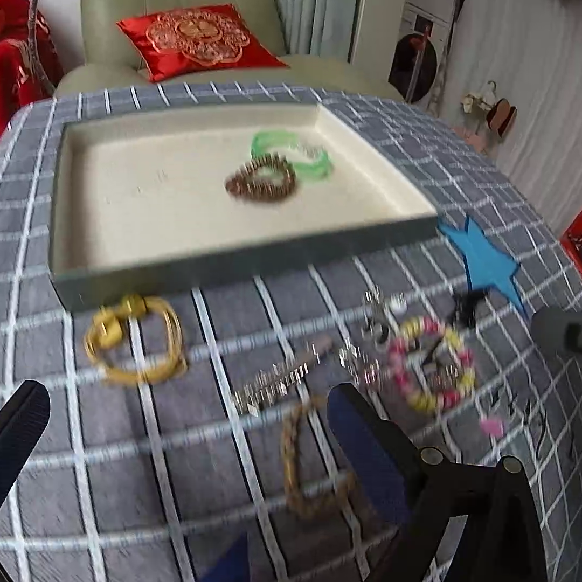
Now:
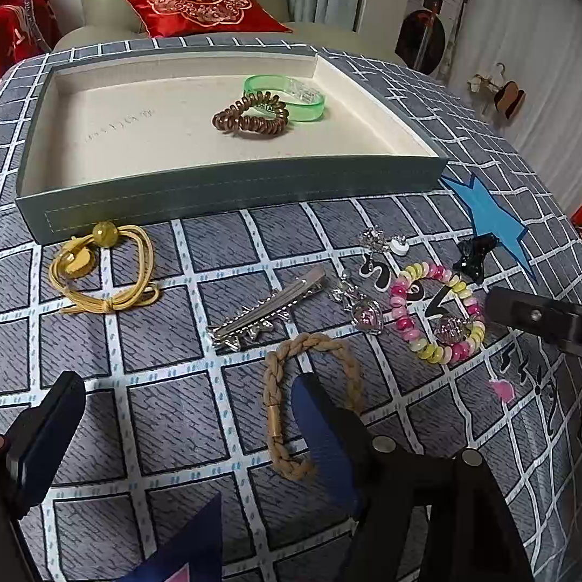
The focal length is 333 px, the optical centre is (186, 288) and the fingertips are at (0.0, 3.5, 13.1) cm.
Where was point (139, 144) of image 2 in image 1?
[155, 210]
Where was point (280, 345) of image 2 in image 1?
[293, 407]
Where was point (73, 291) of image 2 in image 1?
[109, 365]
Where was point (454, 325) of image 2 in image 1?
[446, 373]
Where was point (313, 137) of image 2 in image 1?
[319, 196]
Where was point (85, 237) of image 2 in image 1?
[114, 308]
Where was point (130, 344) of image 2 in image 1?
[163, 410]
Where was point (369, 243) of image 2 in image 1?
[371, 304]
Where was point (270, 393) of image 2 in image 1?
[286, 447]
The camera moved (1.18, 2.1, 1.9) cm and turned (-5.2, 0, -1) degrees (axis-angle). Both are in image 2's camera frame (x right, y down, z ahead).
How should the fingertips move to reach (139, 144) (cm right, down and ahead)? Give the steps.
Match in image 1: (155, 210)
Lens distortion: too large to triangulate
Estimated depth ≈ 21.4 cm
Right of the camera ≈ -3.3 cm
Down from the camera ≈ -10.0 cm
Offset = (right, down, depth) − fingertips = (-3.3, -10.0, 21.4) − (0.0, 3.5, 13.1) = (-3.3, -13.5, 8.3) cm
Is that point where the fingertips would close? no
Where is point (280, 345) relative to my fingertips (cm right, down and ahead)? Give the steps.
Match in image 1: (293, 407)
Lens distortion: too large to triangulate
Estimated depth ≈ 13.7 cm
Right of the camera = (x − centre x) × depth ÷ focal length = (280 − 186) × 13.7 ÷ 333 = 3.9 cm
Down from the camera = (y − centre y) × depth ÷ focal length = (345 − 288) × 13.7 ÷ 333 = 2.3 cm
Offset = (right, down, depth) − fingertips = (3.9, 2.3, 13.7) − (0.0, 3.5, 13.1) = (3.9, -1.2, 0.6) cm
Is that point where the fingertips would close? maybe
